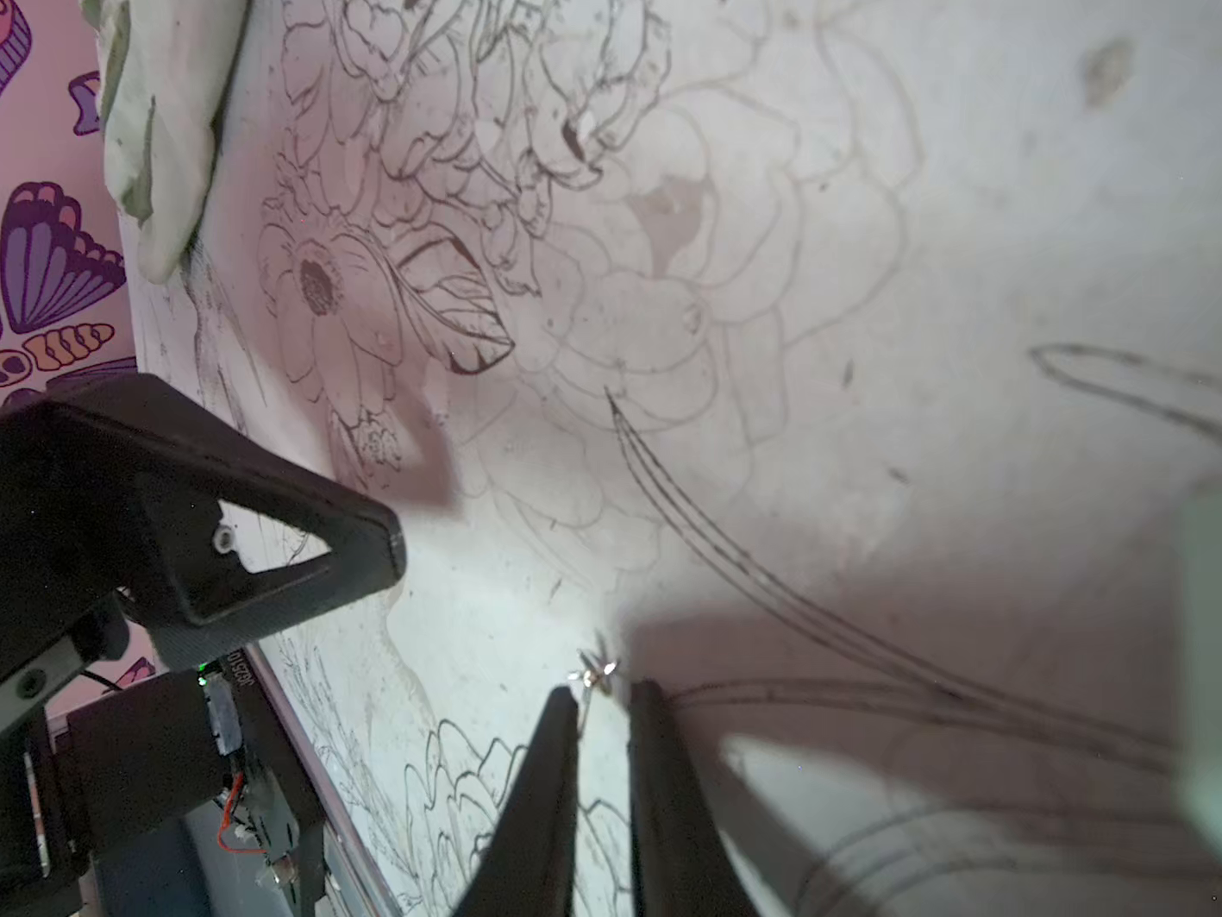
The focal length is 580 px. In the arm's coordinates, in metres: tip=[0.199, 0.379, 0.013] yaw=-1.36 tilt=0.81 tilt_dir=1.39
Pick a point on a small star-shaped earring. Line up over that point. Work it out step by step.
Small star-shaped earring: pixel (600, 670)
Going straight down, the gripper lands at: (634, 699)
Gap right in the picture ≈ -0.008 m
Gap up in the picture ≈ 0.002 m
Picture right, in the arm's axes = (cos(yaw), sin(yaw)) = (cos(-1.36), sin(-1.36)) = (0.209, -0.978)
Picture up, in the arm's axes = (-sin(yaw), cos(yaw)) = (0.978, 0.209)
Move = gap right × picture right + gap up × picture up = -0.008 × (0.209, -0.978) + 0.002 × (0.978, 0.209) = (0.000, 0.008) m
Goal = tip + move = (0.199, 0.379) + (0.000, 0.008) = (0.199, 0.387) m
Distance to move = √(0.000² + 0.008²) = 0.008 m
Lined up before moving (within 0.02 m)? 0.008 < 0.02, so yes
